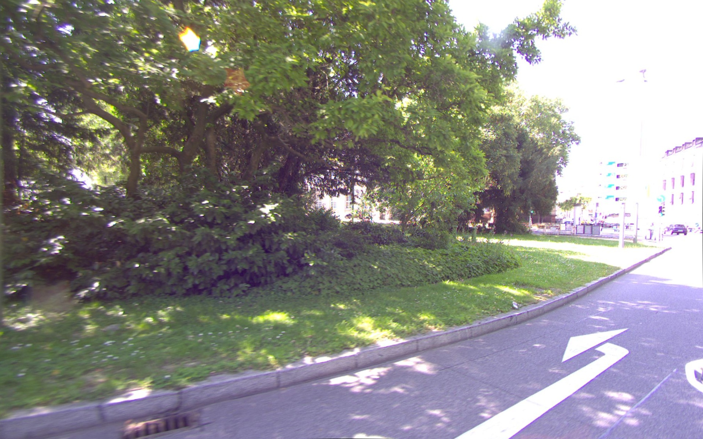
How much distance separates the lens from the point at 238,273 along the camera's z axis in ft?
21.1

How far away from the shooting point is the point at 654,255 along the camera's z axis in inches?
671

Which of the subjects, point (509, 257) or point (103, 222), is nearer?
point (103, 222)

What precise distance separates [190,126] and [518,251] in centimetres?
1155

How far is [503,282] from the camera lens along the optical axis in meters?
7.48

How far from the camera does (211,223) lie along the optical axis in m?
5.81

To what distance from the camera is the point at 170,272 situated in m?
5.18

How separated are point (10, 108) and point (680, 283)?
16.4 m

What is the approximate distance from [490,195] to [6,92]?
27.9m

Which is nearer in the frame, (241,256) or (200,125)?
(241,256)

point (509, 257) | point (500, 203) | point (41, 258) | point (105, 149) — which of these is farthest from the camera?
point (500, 203)

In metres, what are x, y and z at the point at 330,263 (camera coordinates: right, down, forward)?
(-0.42, 0.70, 6.27)

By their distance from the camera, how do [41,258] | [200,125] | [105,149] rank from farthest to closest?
[105,149], [200,125], [41,258]

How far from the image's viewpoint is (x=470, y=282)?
7.23 m

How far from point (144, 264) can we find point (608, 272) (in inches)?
471

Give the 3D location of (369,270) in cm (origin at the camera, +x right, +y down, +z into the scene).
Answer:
(27, 86, 663)

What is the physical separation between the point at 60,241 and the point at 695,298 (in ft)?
38.3

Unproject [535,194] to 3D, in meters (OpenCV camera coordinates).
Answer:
(15.23, -2.27, 30.30)

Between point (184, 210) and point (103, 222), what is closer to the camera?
point (103, 222)

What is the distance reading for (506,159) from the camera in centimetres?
2339

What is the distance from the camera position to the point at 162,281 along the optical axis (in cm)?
535

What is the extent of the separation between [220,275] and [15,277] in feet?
8.36

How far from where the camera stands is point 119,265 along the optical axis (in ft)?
17.4
